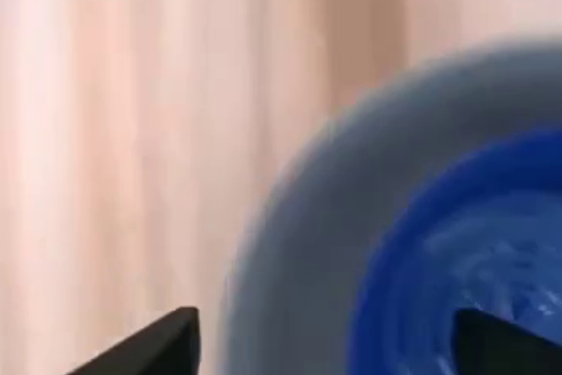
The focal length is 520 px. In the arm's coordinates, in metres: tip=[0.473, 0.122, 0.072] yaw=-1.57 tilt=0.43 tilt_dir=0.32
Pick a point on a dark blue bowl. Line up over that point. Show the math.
Dark blue bowl: pixel (537, 298)
Spot straight below the gripper: (342, 314)
Error right in the picture ~ 0.061 m
Error up in the picture ~ 0.005 m
Picture right, in the arm's axes = (cos(yaw), sin(yaw)) = (cos(-1.57), sin(-1.57)) = (0.001, -1.000)
Picture up, in the arm's axes = (-sin(yaw), cos(yaw)) = (1.000, 0.001)
Move = error right * picture right + error up * picture up = 0.061 * (0.001, -1.000) + 0.005 * (1.000, 0.001) = (0.005, -0.061) m
Goal = tip + move = (0.473, 0.122) + (0.005, -0.061) = (0.478, 0.061) m
Distance to move = sqrt(0.005**2 + (-0.061)**2) = 0.061 m
Already lined up (within 0.02 m)? 0.061 >= 0.02, so no
